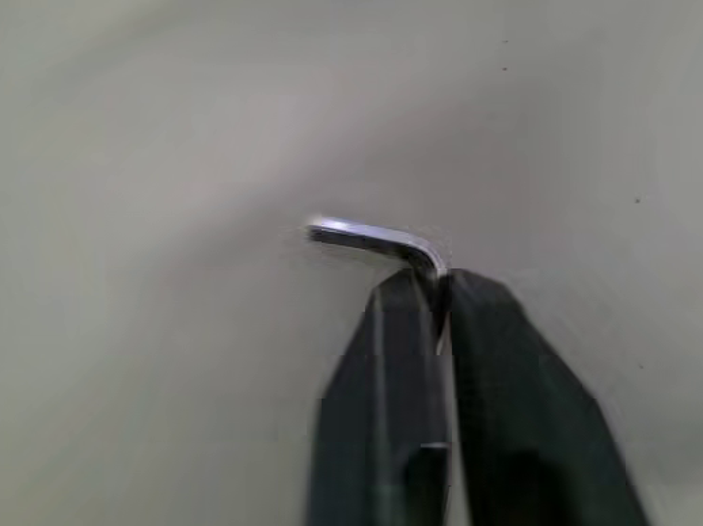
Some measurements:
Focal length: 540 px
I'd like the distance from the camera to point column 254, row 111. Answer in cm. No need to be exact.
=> 10 centimeters.
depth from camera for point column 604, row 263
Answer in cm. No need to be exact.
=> 10 centimeters.
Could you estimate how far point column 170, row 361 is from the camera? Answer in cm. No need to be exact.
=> 10 centimeters.
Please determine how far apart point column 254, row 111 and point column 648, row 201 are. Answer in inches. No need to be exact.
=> 3 inches.
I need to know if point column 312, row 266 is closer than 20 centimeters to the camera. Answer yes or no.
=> Yes.
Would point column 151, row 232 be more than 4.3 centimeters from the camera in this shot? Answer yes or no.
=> Yes.
